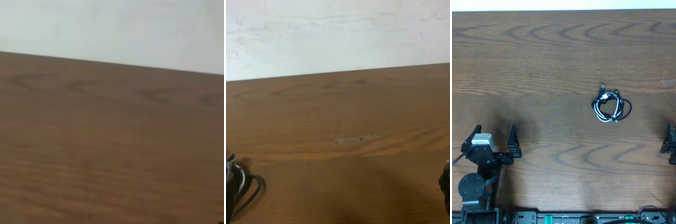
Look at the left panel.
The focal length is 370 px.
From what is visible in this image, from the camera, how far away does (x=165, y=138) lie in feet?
1.527

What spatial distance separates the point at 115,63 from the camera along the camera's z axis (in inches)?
25.08

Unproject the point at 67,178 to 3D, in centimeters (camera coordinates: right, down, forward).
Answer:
(-4.5, 6.7, 36.4)

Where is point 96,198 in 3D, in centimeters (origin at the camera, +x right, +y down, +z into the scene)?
(-1.6, 8.3, 35.0)

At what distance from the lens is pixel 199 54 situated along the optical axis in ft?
2.143

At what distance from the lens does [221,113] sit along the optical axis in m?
0.551

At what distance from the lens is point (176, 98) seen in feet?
1.858

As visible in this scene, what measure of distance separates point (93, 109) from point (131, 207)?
17.3cm

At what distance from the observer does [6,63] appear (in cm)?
55.9

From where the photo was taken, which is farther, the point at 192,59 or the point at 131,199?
the point at 192,59

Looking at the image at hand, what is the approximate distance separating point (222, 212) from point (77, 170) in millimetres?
146

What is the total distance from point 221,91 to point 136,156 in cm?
25.9

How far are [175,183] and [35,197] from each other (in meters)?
0.149

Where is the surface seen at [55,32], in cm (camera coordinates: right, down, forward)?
(-9.4, -13.0, 59.3)

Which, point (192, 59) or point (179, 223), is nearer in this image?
point (179, 223)

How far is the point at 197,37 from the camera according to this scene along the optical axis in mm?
636

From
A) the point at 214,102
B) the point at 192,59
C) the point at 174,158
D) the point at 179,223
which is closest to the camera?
the point at 179,223

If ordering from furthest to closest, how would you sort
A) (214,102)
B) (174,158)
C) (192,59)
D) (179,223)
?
(192,59), (214,102), (174,158), (179,223)

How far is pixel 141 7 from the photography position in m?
0.595

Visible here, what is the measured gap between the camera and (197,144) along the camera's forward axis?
0.470 m

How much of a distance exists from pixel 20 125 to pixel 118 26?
10.47 inches

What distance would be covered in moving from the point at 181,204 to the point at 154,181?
0.035 metres
